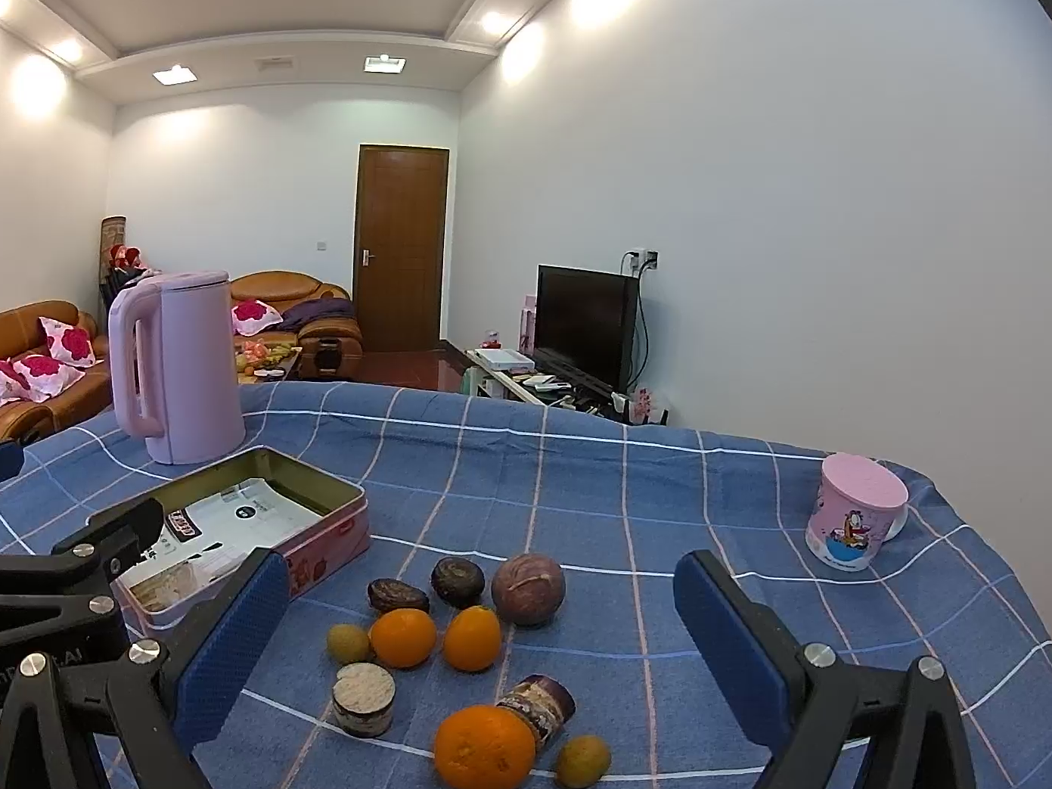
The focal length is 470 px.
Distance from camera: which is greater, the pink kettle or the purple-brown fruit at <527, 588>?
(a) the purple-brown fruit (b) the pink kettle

b

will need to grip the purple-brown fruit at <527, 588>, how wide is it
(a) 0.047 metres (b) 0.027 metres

a

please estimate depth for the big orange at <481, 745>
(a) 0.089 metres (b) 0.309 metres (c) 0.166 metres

c

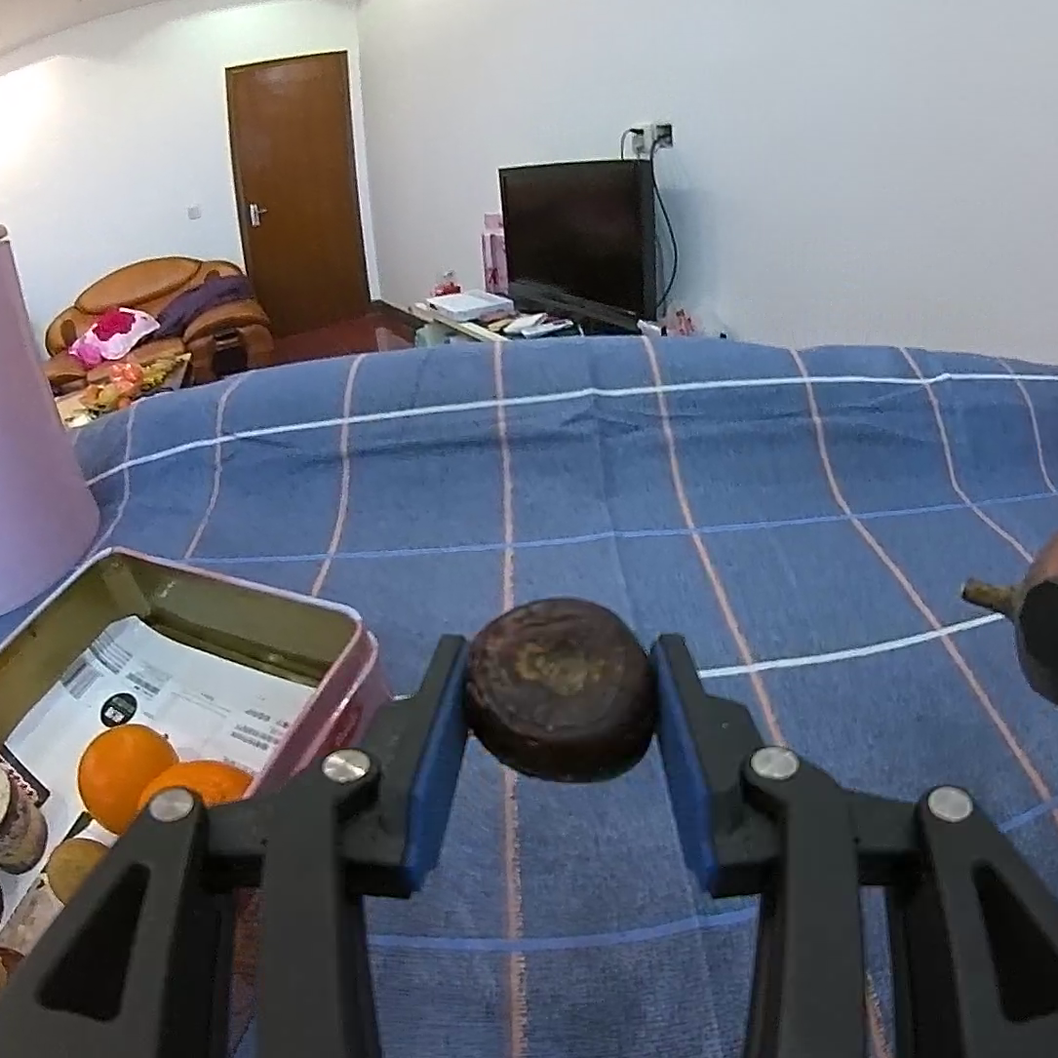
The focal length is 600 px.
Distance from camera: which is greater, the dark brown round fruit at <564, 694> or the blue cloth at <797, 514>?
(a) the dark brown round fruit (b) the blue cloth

b

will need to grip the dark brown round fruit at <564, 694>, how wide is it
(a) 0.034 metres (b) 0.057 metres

a

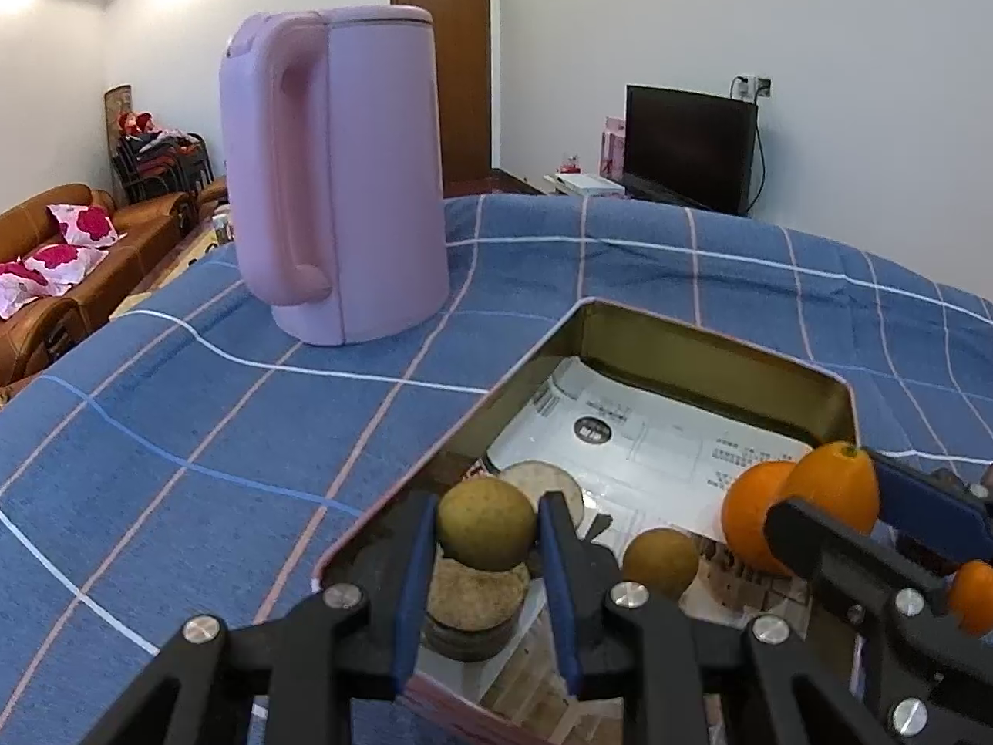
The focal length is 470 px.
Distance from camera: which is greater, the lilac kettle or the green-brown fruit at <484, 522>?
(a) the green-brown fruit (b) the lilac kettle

b

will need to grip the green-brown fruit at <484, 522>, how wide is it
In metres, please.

0.024 metres

